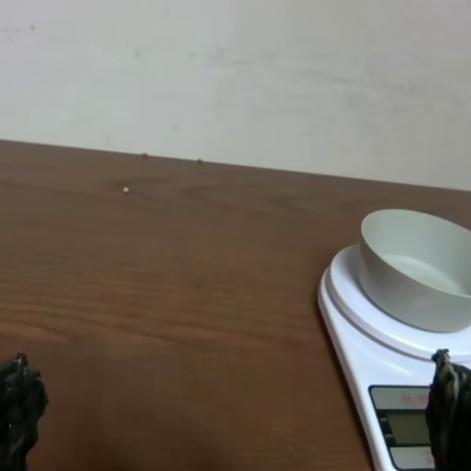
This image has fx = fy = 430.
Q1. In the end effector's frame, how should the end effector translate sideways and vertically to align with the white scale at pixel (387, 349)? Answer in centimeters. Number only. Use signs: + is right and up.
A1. 10.9, -14.0

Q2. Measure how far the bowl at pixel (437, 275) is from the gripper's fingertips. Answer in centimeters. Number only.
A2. 33.4

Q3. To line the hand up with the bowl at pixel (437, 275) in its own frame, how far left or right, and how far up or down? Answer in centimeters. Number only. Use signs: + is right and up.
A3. 17.5, -12.5

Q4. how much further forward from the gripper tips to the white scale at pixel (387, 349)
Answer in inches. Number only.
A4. 6.9

